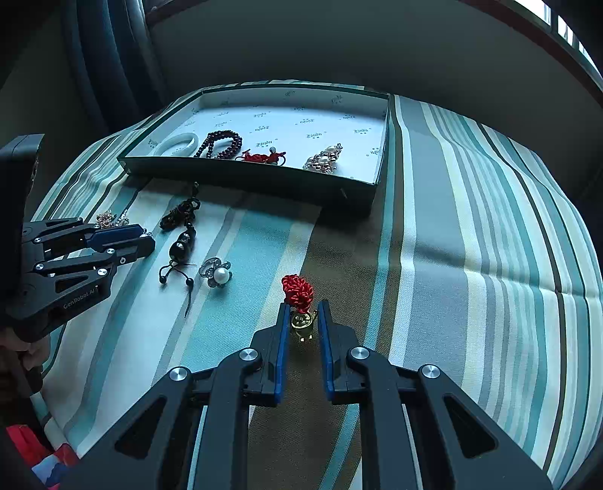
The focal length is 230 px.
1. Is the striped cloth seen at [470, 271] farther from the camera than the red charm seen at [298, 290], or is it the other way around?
The striped cloth.
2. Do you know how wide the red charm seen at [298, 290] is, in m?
About 0.015 m.
